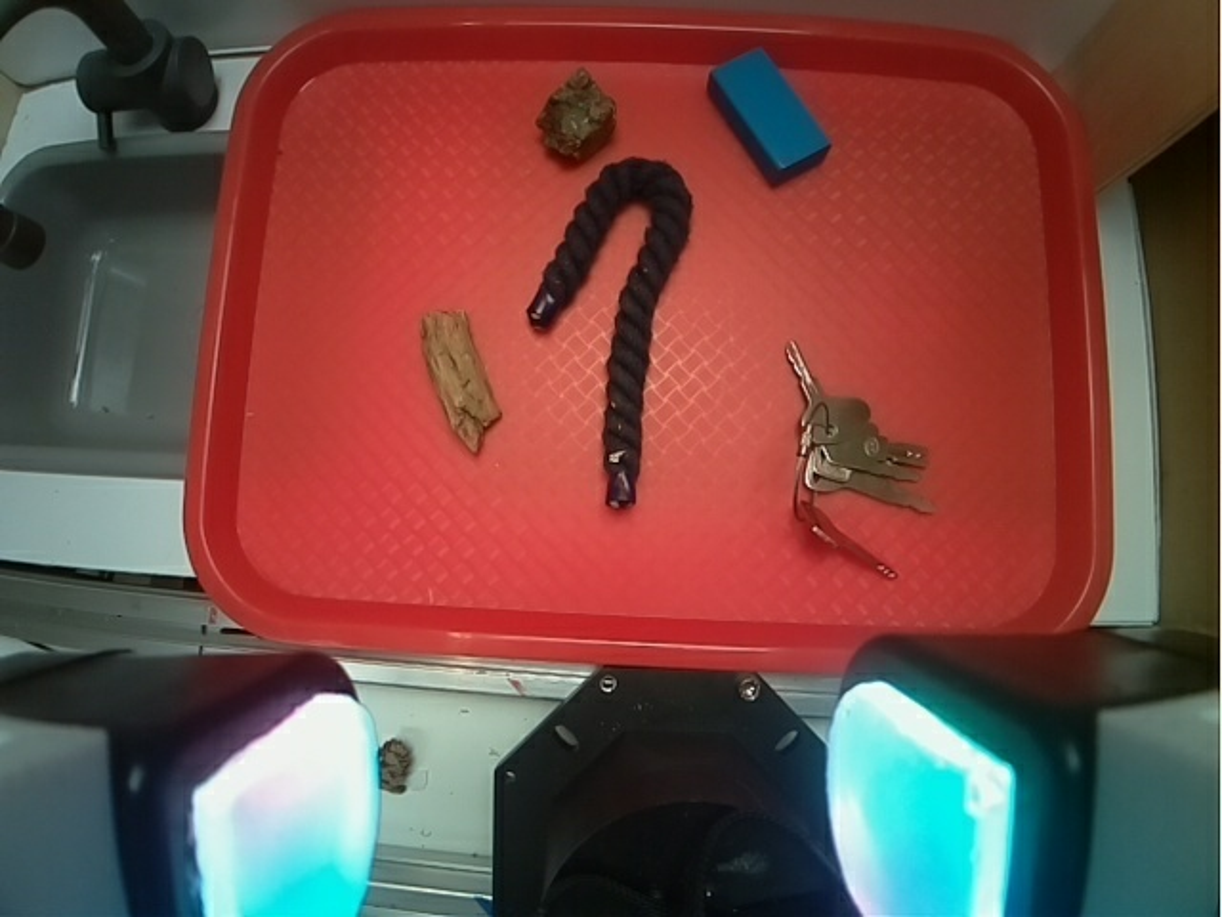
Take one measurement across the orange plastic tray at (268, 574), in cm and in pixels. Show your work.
Actual size ≈ 40.8 cm
Edge pixels: (205, 322), (1102, 355)
Size in the image = √((1102 − 205)² + (355 − 322)²) = 898 px
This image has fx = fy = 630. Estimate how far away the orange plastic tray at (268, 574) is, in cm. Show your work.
Distance = focal length × actual size ÷ size in the image = 630 × 40.8 ÷ 898 = 28.6 cm
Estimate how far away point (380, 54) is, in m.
0.30
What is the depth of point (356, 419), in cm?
28.4
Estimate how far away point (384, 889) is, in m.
0.27
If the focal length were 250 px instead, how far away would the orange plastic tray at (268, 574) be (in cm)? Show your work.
Distance = focal length × actual size ÷ size in the image = 250 × 40.8 ÷ 898 = 11.4 cm
